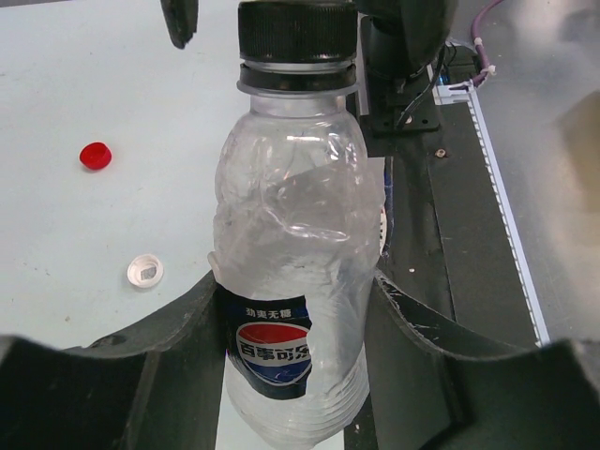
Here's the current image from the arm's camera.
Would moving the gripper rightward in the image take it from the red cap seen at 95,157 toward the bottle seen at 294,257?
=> yes
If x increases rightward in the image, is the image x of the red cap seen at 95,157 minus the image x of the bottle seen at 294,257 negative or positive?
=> negative
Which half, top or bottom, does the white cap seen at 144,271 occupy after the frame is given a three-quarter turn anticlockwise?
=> top
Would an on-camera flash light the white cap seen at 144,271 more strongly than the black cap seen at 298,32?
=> no
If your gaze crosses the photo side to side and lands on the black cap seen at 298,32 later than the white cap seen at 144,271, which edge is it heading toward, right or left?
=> right
